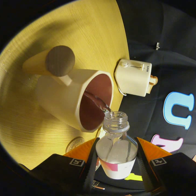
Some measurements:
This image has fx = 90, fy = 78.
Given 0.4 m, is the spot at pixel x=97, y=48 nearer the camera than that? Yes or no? Yes.
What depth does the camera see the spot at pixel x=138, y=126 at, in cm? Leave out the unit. 54.8
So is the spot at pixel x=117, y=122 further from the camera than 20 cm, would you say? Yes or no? No.
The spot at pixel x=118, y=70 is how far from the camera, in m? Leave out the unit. 0.364
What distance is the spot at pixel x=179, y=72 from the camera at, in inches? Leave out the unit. 21.7
